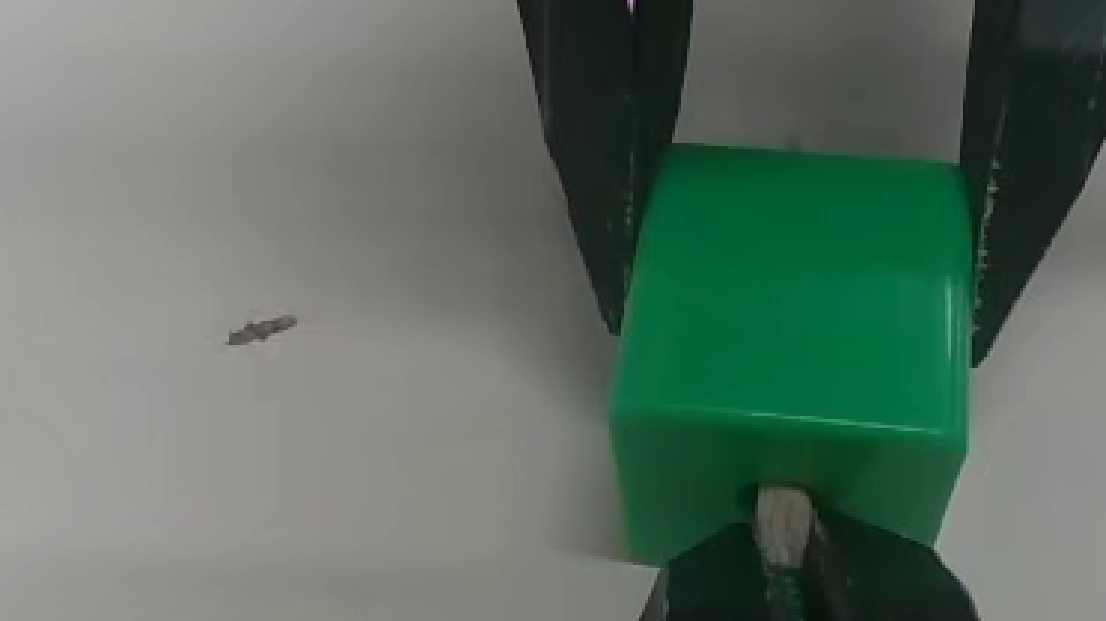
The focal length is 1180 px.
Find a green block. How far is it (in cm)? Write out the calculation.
Position in the image: (795, 334)
Edge pixels: (621, 351), (966, 361)
Size in the image = sqrt((966 - 621)^2 + (361 - 351)^2) = 345 px
Physical size ≈ 2.8 cm
Distance = focal length * physical size / size in the image = 1180 * 2.8 / 345 = 9.6 cm
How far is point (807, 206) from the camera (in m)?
0.102
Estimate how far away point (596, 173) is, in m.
0.106
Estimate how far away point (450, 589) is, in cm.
10.8
